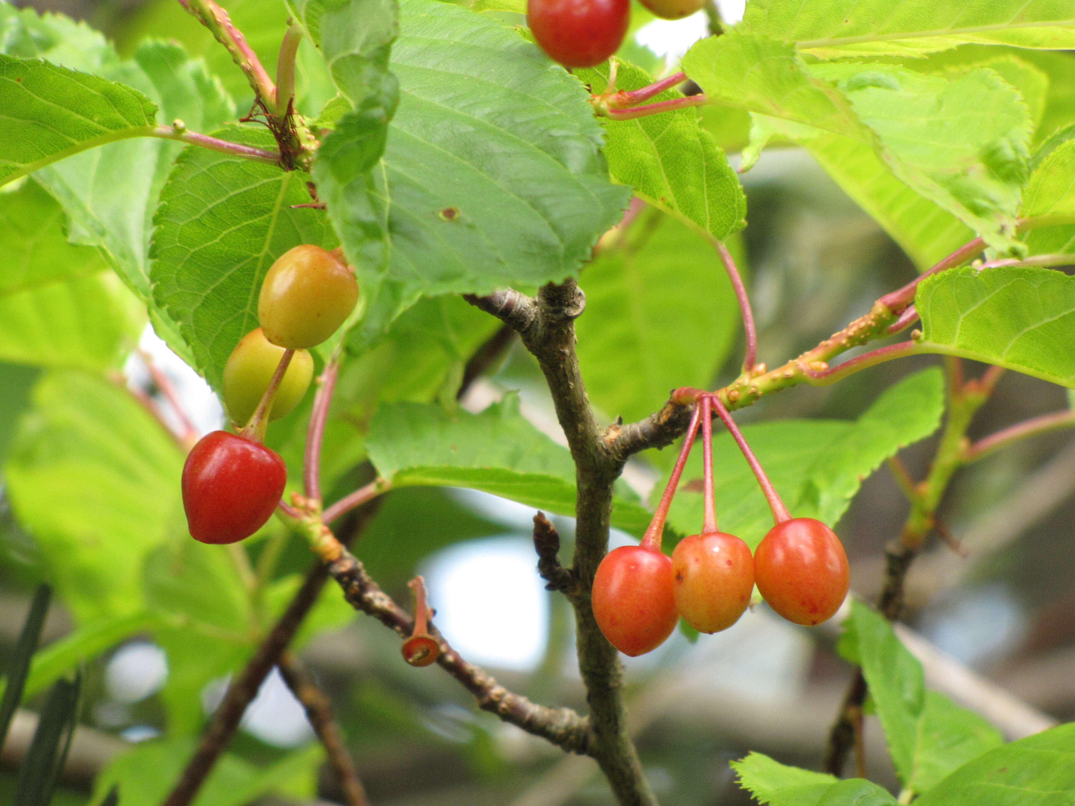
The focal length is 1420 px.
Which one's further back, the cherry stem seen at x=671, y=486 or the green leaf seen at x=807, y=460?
The green leaf.

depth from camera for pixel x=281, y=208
0.144 m.

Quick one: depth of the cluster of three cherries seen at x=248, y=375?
0.135 m.

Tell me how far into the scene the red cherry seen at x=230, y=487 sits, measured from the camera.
0.129 m.

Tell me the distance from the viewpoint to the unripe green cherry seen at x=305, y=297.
0.120 m.

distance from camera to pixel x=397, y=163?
0.122 m.

